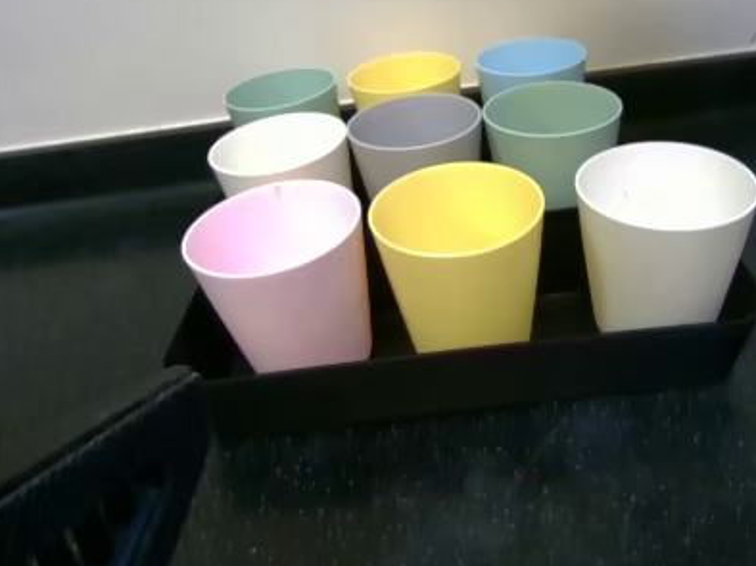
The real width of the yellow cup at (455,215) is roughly 2.4 inches.
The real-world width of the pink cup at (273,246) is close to 2.6 inches.
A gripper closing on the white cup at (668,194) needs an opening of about 2.6 inches.
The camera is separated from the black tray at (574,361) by 10.5 inches.
